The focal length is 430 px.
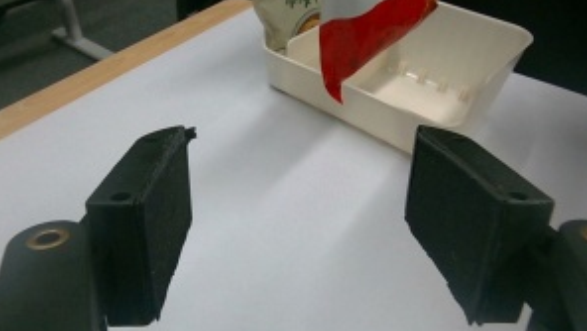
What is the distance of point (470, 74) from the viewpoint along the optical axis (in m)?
0.469

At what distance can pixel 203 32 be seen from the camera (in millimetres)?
612

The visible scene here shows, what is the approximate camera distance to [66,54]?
70.64 inches

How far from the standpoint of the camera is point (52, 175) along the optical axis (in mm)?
371

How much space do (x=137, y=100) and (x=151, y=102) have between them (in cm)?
1.7

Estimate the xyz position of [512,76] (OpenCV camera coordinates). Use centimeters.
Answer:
(26.6, -10.9, 53.9)

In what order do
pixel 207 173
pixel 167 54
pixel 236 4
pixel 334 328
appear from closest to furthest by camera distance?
pixel 334 328
pixel 207 173
pixel 167 54
pixel 236 4

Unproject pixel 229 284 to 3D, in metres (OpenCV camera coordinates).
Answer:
(-0.047, 0.085, 0.304)

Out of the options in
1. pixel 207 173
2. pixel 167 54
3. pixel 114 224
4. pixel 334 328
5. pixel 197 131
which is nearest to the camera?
pixel 114 224

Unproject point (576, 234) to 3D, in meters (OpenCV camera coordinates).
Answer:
(0.047, 0.012, 0.074)

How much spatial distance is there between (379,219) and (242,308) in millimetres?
137

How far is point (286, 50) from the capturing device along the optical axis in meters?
0.447

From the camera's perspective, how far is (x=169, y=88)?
0.482 meters

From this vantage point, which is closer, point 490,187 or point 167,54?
point 490,187

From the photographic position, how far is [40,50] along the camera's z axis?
71.17 inches

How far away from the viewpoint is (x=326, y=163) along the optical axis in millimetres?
405

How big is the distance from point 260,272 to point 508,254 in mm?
249

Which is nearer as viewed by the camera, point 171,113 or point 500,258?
point 500,258

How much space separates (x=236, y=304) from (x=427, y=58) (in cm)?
34.6

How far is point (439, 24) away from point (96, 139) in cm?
37.0

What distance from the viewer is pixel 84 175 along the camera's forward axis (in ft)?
1.226

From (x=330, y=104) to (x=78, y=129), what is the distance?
9.96 inches
